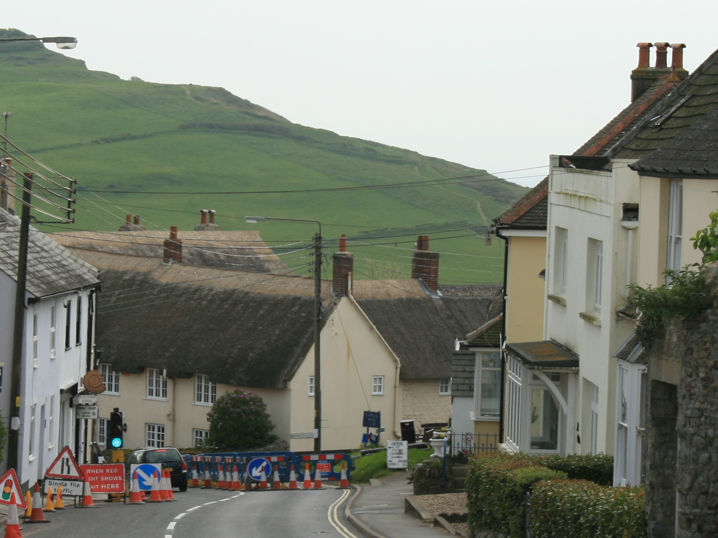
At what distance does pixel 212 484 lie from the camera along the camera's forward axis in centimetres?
5717

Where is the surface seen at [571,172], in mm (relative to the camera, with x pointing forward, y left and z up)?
(30567, -4213, 1928)

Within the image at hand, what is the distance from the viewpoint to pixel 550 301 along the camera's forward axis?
32.7 meters

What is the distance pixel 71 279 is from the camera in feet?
150

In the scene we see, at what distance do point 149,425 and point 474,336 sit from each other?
2764cm

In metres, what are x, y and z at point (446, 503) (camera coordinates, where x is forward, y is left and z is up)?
(33.89, -1.92, -5.22)

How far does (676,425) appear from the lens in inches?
799

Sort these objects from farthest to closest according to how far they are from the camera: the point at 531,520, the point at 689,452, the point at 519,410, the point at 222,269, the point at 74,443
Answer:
1. the point at 222,269
2. the point at 74,443
3. the point at 519,410
4. the point at 531,520
5. the point at 689,452

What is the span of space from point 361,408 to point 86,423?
17298 mm

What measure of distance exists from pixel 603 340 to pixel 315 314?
37.4m

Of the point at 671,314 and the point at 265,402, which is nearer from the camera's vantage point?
the point at 671,314

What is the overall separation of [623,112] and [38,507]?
15941 millimetres

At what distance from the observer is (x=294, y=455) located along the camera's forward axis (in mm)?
55453

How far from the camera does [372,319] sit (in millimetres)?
68330

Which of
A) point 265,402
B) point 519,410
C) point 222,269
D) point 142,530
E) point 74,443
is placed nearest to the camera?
point 142,530

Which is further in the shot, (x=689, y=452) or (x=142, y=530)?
(x=142, y=530)

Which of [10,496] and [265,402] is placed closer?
[10,496]

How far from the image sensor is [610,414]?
26886 millimetres

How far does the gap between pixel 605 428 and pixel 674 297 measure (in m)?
8.29

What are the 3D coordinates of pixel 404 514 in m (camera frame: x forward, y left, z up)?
(36.34, -1.07, -5.87)

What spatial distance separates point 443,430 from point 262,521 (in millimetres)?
29599

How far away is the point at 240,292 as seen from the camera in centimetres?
6816

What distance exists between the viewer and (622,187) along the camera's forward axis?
1042 inches
